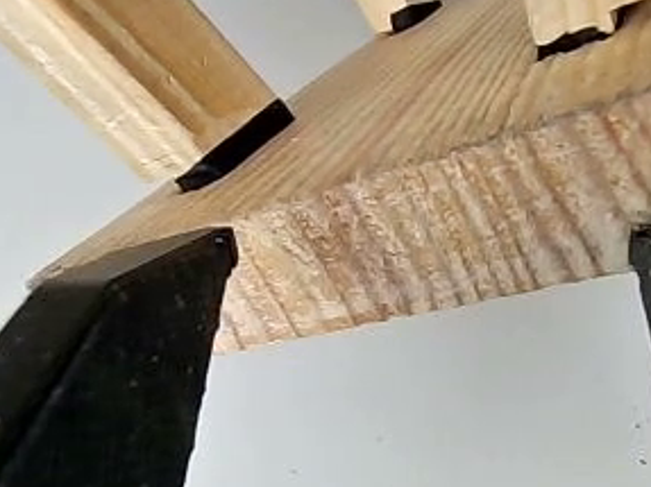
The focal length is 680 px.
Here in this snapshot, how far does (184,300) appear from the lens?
8.9 centimetres

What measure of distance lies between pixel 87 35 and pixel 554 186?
3.62 inches

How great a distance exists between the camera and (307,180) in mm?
123

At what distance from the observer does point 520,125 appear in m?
0.096

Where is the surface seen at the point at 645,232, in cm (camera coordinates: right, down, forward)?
(4.5, -0.1, 9.2)

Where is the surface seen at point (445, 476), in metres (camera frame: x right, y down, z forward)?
(0.037, 0.070, 0.208)

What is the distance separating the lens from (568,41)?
112 mm

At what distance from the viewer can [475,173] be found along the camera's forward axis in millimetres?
101

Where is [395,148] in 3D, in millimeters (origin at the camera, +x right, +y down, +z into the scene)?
(12, -16, 115)

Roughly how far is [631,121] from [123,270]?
2.63 inches

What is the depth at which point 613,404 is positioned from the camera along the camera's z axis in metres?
0.239

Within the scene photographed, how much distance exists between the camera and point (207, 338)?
0.097 meters

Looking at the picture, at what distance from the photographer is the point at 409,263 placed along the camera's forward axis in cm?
11.5

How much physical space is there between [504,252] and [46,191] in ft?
0.592

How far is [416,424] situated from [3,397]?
0.170 m

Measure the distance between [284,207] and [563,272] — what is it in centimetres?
4.8

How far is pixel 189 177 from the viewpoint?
0.510ft
